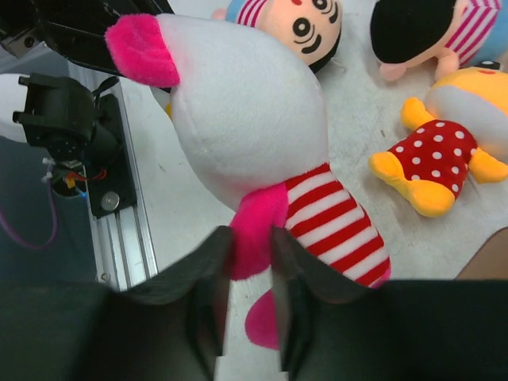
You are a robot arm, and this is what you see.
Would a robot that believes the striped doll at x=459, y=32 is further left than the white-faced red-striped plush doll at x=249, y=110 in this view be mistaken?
yes
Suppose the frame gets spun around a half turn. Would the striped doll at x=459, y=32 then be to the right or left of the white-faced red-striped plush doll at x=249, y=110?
left
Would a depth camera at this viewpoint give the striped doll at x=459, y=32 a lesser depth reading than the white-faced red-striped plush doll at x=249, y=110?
no
